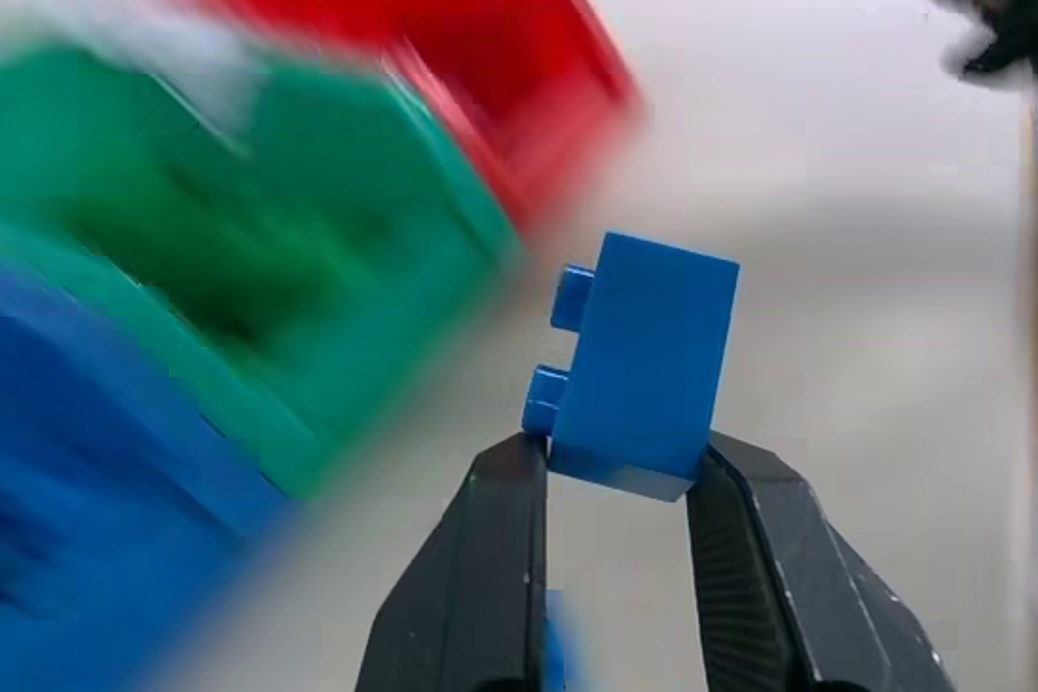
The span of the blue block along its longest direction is 0.034 m.
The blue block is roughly 0.019 m across.
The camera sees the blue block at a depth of 0.096 m.
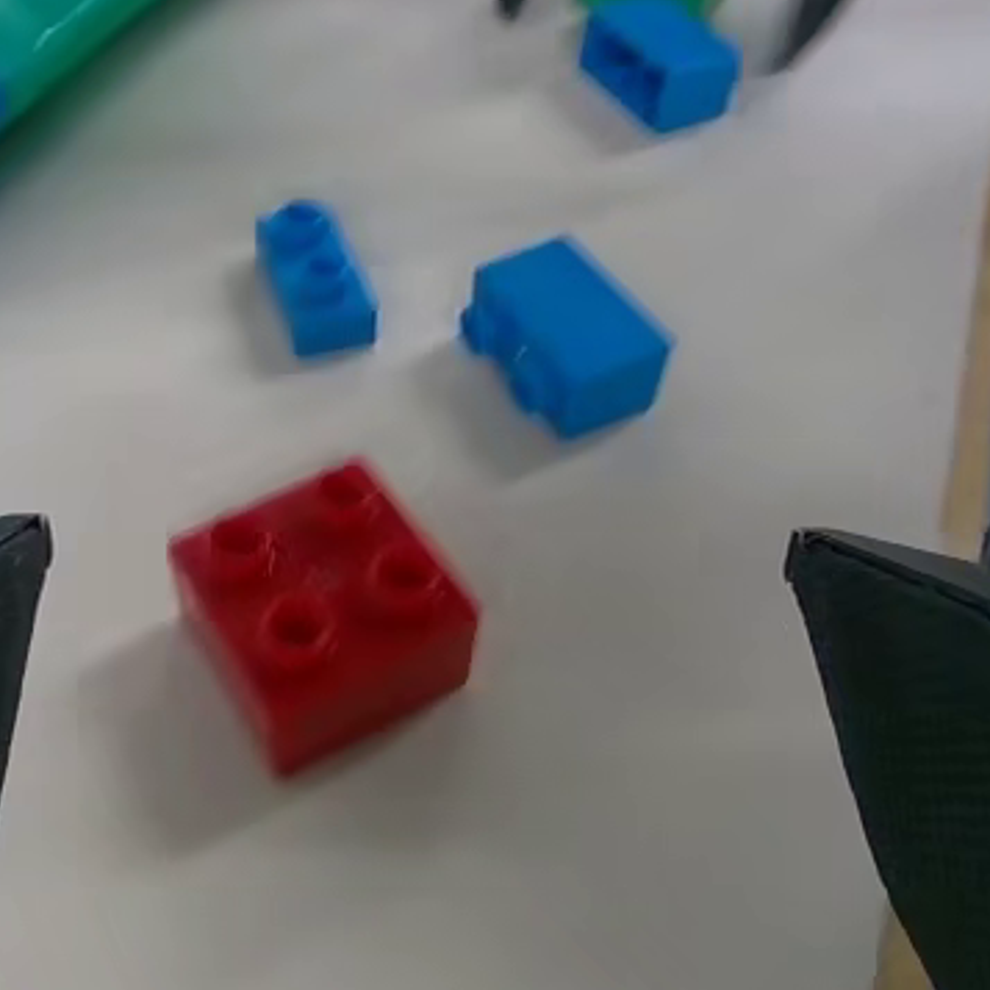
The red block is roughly 0.033 m across.
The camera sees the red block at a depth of 0.140 m.
